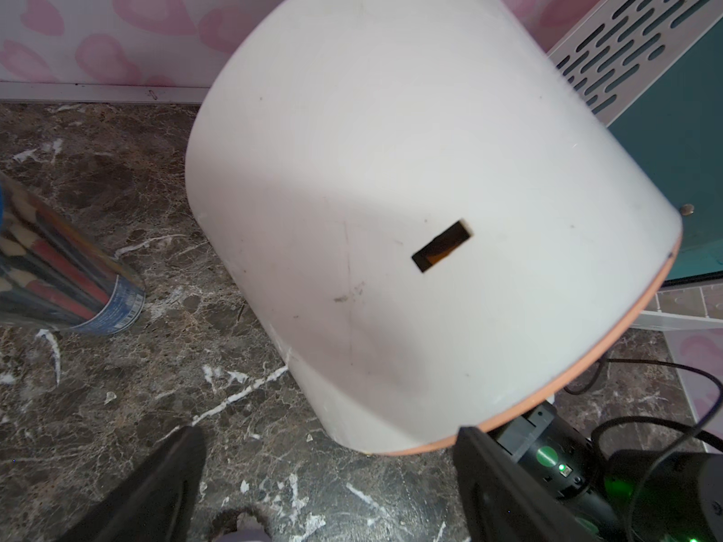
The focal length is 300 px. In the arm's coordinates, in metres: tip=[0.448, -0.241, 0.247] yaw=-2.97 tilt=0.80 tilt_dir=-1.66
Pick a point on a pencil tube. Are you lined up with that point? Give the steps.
Pencil tube: pixel (46, 282)
Spot straight below the gripper: (270, 391)
Offset right in the picture ≈ -0.131 m
Offset up in the picture ≈ 0.061 m
Picture right, in the arm's axes = (cos(yaw), sin(yaw)) = (cos(-2.97), sin(-2.97)) = (-0.985, -0.171)
Picture up, in the arm's axes = (-sin(yaw), cos(yaw)) = (0.171, -0.985)
Move = offset right × picture right + offset up × picture up = -0.131 × (-0.985, -0.171) + 0.061 × (0.171, -0.985) = (0.139, -0.038) m
Goal = tip + move = (0.448, -0.241) + (0.139, -0.038) = (0.587, -0.279) m
Distance to move = √(0.139² + (-0.038)²) = 0.144 m
Lined up (within 0.02 m)? 0.144 ≥ 0.02, so no
